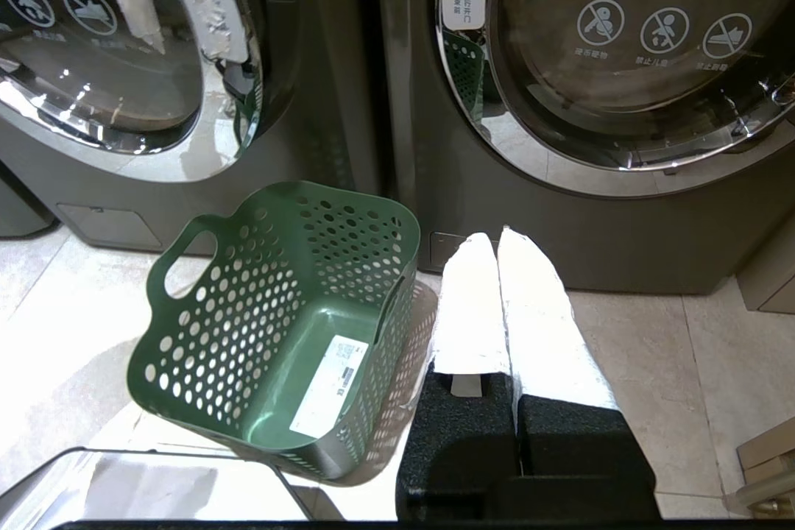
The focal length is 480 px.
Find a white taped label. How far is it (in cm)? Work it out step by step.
Location: (318, 411)
Edges: (307, 434), (353, 339)
Size in pixels = √((353 - 307)² + (434 - 339)²) = 106 px
True size ≈ 18.9 cm
Depth = focal length × true size / size in pixels = 480 × 18.9 / 106 = 85.6 cm
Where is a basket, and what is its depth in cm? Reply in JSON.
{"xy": [302, 289], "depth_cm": 91.3}
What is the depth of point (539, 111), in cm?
66.6
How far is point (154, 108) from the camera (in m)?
0.736
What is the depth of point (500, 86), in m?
0.629
